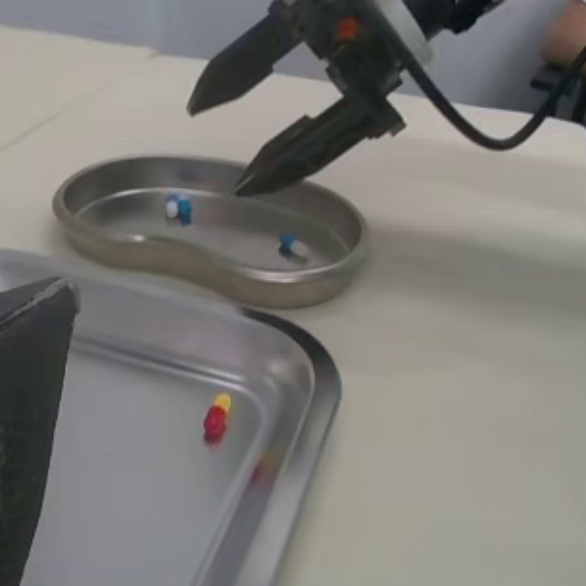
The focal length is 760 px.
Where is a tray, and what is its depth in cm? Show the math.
Pixel: (112, 206)
Edge pixels: (61, 186), (361, 265)
Span in the image = sqrt((361 - 61)^2 + (265 - 186)^2) = 310 px
Physical span ≈ 16.9 cm
Depth = focal length * physical span / span in the image = 760 * 16.9 / 310 = 41.4 cm
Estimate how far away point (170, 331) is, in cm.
32.6
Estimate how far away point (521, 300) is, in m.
0.396
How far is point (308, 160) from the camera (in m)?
0.374
